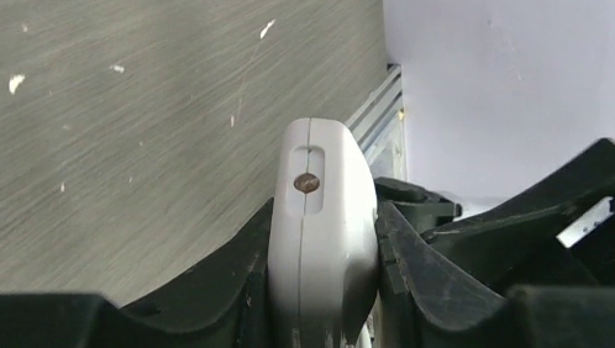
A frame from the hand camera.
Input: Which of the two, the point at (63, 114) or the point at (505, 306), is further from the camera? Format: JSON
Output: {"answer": "point at (63, 114)"}
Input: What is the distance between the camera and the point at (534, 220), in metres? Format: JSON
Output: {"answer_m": 0.231}
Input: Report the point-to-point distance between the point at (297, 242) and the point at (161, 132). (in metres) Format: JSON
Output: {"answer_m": 0.287}
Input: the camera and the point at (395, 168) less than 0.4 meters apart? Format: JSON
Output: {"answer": false}
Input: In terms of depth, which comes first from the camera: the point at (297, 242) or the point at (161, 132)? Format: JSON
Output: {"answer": "point at (297, 242)"}
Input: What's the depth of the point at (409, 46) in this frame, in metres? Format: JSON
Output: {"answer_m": 0.733}
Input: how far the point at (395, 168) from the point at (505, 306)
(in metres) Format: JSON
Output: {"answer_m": 0.775}
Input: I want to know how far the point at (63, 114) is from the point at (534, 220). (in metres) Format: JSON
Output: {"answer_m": 0.246}
